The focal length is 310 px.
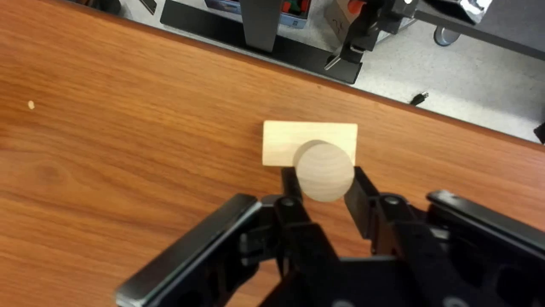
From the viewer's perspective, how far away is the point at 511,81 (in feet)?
3.356

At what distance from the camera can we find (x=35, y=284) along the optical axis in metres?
0.248

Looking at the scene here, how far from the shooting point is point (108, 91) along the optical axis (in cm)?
23.8

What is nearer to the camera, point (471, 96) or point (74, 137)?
point (74, 137)

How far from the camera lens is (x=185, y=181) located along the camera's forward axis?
24.5 centimetres

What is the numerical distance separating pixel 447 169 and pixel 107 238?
27.8 cm

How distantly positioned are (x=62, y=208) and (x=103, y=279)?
6.5cm

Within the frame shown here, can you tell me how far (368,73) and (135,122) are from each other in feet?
2.947

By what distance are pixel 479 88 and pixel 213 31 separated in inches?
34.61

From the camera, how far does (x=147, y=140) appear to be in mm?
241

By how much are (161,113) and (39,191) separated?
0.366 feet

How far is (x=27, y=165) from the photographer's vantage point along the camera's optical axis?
0.786ft

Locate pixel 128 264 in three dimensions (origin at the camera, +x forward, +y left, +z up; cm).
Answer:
(25.1, 11.6, -8.8)

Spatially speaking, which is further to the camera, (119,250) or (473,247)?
(119,250)

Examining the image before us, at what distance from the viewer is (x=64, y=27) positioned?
0.768ft

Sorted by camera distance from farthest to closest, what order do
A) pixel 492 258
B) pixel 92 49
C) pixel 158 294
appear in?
pixel 92 49, pixel 492 258, pixel 158 294

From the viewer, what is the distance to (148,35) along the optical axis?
23.7 cm

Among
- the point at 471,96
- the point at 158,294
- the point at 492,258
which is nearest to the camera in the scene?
the point at 158,294

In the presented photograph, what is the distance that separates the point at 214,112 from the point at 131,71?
2.73 inches

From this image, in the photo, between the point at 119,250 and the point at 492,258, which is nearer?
the point at 492,258

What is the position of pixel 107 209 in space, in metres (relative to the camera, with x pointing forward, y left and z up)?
(0.245, 0.130, -0.042)

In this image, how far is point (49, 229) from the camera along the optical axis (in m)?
0.245

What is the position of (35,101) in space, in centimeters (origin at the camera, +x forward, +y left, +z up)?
(23.6, 18.0, 4.0)
